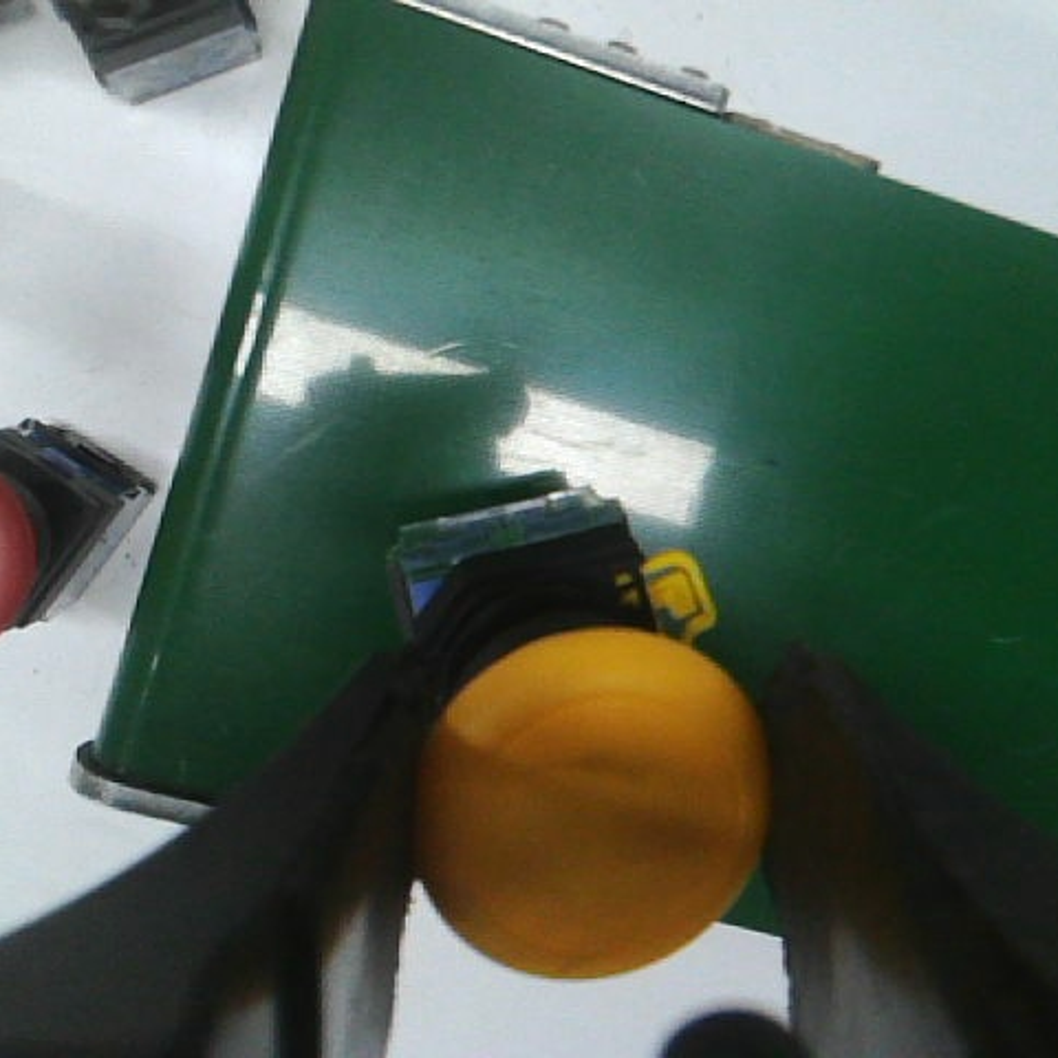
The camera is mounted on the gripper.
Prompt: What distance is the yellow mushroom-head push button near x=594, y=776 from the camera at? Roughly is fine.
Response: about 0.11 metres

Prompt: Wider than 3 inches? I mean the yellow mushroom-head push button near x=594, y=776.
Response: no

